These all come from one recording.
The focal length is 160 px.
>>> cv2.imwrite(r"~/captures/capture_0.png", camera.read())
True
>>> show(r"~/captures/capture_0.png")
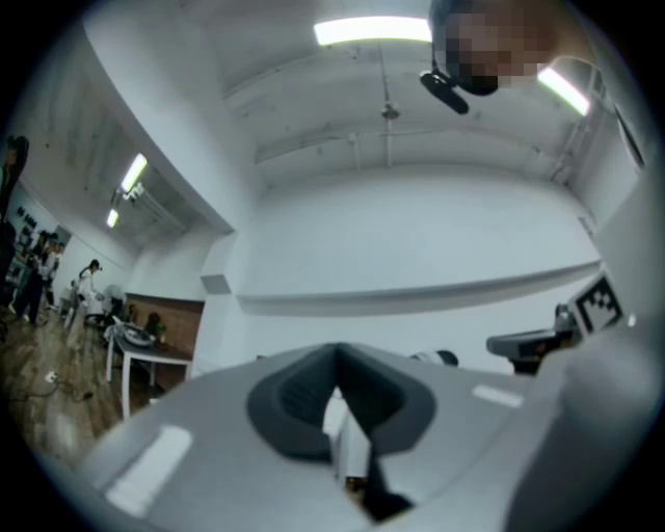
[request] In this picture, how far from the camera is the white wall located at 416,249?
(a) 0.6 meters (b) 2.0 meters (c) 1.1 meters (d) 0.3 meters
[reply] c
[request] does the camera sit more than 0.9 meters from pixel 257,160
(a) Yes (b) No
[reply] a
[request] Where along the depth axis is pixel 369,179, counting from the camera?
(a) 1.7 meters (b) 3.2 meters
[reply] a
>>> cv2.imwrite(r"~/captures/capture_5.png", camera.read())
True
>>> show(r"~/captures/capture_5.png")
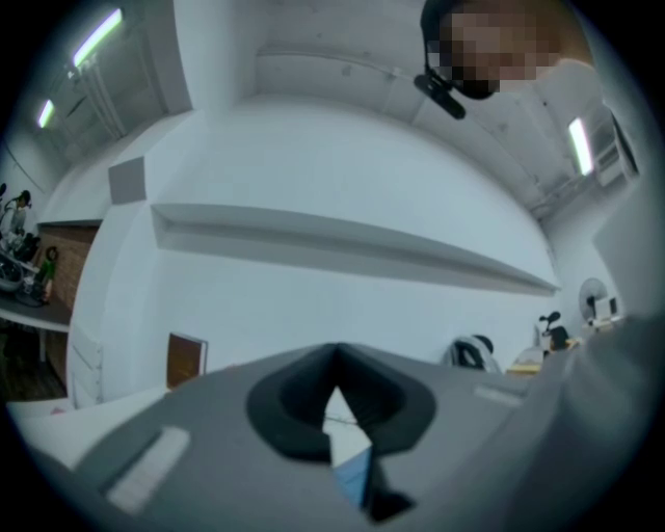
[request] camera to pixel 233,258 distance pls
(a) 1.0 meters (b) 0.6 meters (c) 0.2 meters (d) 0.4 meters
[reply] b
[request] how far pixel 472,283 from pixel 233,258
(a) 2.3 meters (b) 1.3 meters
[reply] b
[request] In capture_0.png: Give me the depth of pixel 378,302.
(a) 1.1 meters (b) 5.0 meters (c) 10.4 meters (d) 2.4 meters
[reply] a
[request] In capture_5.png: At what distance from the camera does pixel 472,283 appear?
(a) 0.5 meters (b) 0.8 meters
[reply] b
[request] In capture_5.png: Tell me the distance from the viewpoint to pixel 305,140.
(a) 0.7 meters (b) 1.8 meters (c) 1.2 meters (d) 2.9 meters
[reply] a
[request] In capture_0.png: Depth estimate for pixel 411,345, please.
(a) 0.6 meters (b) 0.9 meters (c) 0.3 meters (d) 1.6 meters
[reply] b
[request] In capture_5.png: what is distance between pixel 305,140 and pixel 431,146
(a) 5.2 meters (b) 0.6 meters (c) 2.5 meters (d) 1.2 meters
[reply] d
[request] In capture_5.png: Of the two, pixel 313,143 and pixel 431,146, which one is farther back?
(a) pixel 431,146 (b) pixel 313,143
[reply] a
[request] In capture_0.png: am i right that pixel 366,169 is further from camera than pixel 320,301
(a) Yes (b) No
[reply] a
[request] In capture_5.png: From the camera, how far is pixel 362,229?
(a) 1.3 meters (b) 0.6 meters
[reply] b
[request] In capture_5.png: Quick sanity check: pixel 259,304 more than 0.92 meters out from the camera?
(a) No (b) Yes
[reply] a
